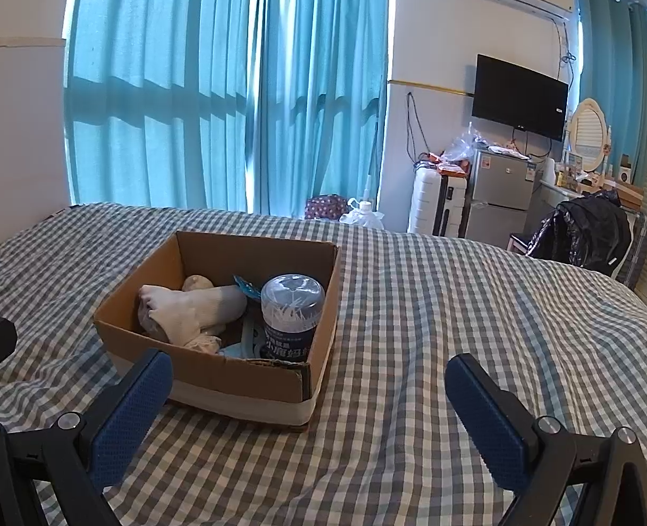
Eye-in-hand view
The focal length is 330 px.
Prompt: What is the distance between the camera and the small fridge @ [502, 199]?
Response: That's 1.69 m.

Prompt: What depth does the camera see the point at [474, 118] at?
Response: Roughly 1.84 m from the viewpoint.

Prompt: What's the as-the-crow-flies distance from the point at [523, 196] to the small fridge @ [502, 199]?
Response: roughly 0.15 m

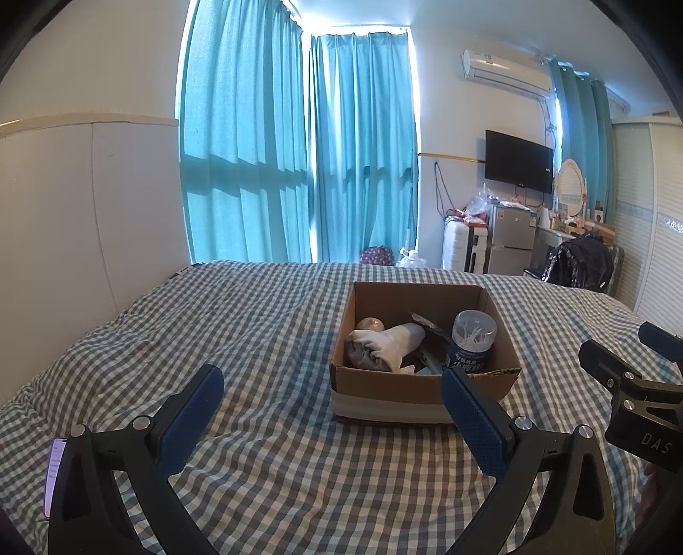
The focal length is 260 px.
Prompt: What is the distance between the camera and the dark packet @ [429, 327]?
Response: That's 0.37 m.

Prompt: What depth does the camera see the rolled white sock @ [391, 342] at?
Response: Roughly 0.32 m from the viewpoint.

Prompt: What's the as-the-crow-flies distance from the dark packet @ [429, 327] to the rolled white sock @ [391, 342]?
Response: roughly 0.09 m

